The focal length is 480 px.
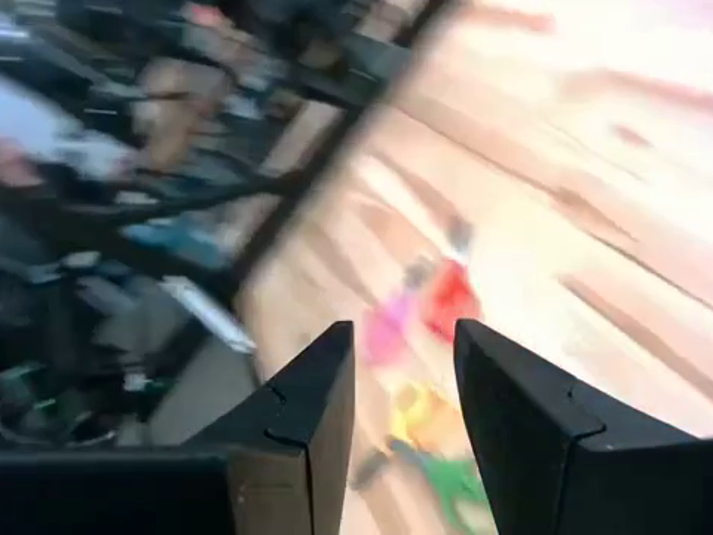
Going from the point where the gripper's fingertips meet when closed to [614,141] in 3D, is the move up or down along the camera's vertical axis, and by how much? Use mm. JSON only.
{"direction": "up", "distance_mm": 121}

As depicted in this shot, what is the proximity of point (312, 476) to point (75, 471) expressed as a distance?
0.034 meters

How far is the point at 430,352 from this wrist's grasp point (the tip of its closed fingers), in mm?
344

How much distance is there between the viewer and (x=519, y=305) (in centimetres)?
39.4

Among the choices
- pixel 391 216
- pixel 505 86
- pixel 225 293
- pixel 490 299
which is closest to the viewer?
pixel 490 299

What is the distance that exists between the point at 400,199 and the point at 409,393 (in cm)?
23.0

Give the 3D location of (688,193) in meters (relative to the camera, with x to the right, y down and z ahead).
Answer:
(0.233, -0.051, 0.330)

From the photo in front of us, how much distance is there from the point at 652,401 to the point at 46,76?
2738 mm

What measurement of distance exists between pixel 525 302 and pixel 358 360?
19.1 centimetres

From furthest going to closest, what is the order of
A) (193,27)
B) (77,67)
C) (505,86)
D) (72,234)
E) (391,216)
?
1. (77,67)
2. (193,27)
3. (72,234)
4. (391,216)
5. (505,86)

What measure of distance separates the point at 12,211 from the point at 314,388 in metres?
0.647

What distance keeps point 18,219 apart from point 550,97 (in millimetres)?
612

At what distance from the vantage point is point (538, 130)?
45.3 centimetres

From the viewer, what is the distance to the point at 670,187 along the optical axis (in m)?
0.341

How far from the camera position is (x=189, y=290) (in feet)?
2.288

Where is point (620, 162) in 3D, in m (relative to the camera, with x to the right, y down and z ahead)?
(0.210, -0.083, 0.378)

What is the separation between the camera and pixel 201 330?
2.589 ft

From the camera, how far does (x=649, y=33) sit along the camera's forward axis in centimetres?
40.4

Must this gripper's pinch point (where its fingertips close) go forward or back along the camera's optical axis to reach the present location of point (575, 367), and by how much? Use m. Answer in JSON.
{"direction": "forward", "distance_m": 0.232}

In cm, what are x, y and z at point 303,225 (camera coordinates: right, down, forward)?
(-7.6, -6.1, 70.5)

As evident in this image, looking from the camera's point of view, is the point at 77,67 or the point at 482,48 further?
the point at 77,67

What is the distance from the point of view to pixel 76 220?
611mm

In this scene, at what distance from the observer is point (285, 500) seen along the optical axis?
0.051m

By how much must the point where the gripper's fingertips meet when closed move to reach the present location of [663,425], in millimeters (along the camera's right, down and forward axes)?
(27, 3, -47)

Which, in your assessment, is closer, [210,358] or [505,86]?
[505,86]

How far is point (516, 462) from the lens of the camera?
0.081 metres

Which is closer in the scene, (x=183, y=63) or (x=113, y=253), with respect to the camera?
(x=113, y=253)
